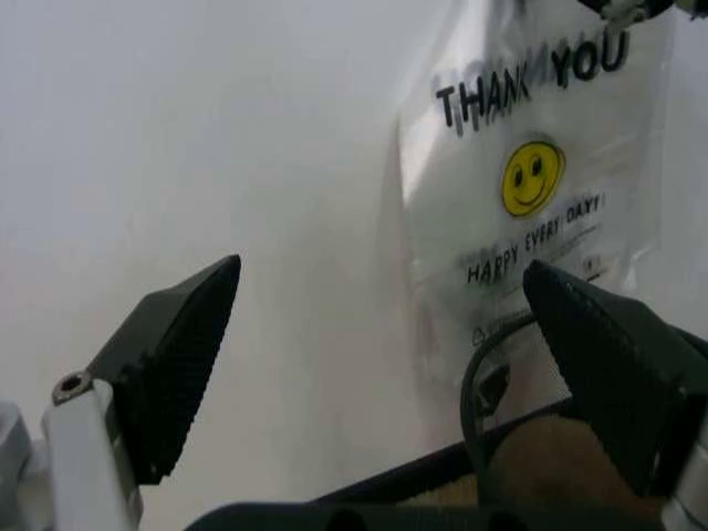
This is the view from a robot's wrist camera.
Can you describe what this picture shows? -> A gripper with two dark fingers is above a white surface, where a clear plastic bag with printed words and a cheerful face lies to the right.
Estimate depth: the spot at pixel x=516, y=226. (Unit: centimeters) -> The depth of the spot at pixel x=516, y=226 is 41.4 cm.
From the camera, how far is the yellow smiley at x=532, y=177? (Unit: centimeters) -> The distance between the camera and the yellow smiley at x=532, y=177 comes out to 42.6 cm.
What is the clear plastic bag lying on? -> The plastic bag is lying on a white surface.
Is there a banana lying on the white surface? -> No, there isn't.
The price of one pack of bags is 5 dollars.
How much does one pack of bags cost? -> One pack of bags costs 5 dollars.
